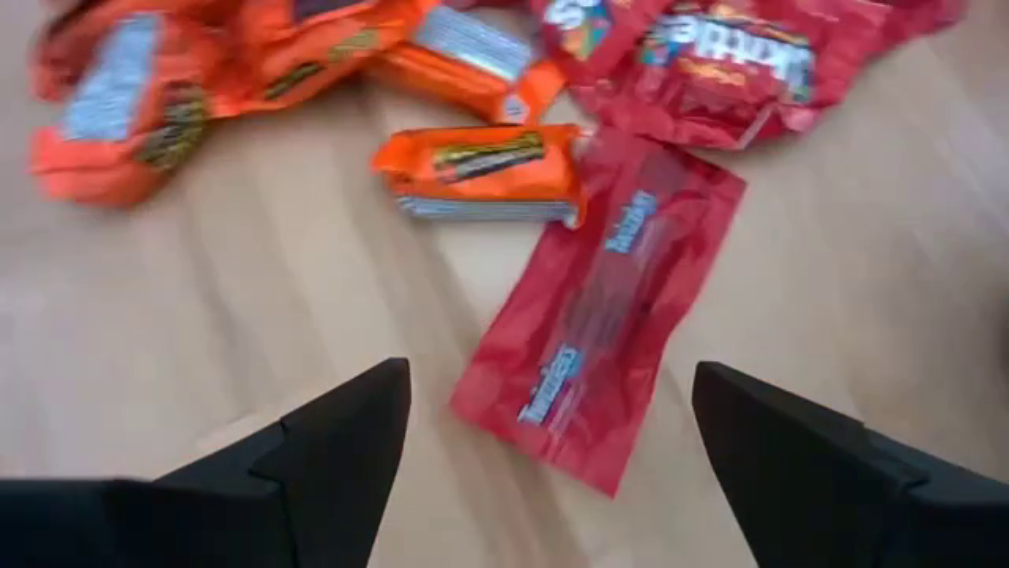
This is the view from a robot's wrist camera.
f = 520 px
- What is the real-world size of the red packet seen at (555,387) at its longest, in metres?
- Estimated 0.107 m.
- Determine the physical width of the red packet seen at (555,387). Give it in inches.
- That'd be about 1.9 in.
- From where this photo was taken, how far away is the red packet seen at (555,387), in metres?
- That's 0.151 m.
